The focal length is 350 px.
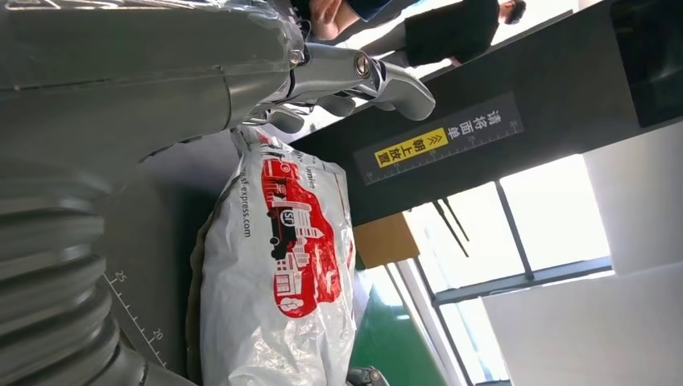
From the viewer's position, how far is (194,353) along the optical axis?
244 mm

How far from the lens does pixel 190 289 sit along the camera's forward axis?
0.872 ft
